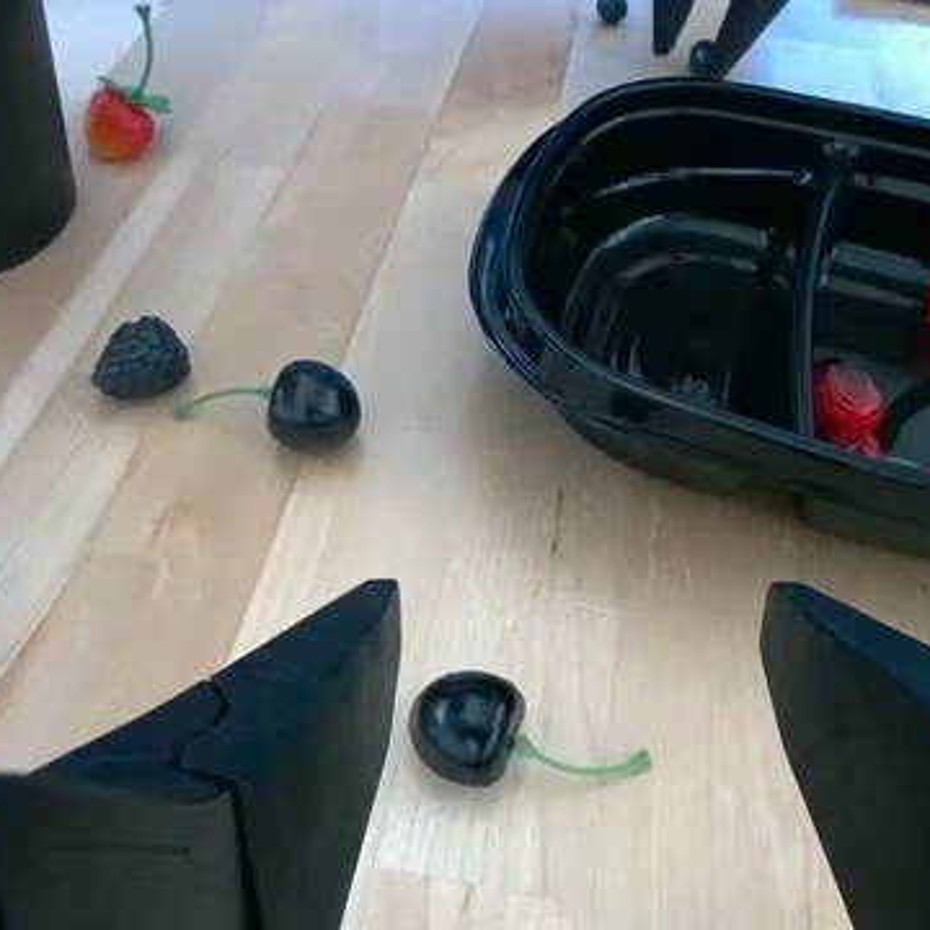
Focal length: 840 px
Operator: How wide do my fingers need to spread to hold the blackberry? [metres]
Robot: 0.026 metres
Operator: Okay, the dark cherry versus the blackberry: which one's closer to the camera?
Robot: The dark cherry
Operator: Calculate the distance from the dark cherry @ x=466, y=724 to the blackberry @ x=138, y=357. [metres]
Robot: 0.143 metres
